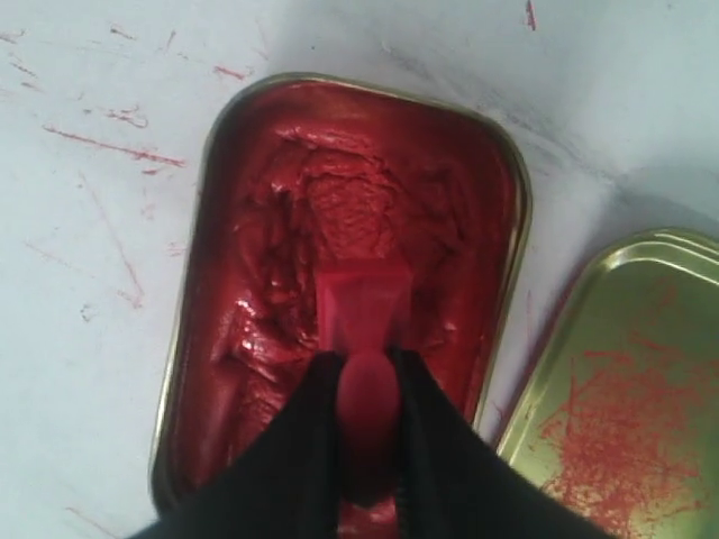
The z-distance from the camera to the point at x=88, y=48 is 6.0 inches.
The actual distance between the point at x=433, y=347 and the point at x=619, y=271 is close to 2.4 inches.
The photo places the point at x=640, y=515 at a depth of 6.9 inches.
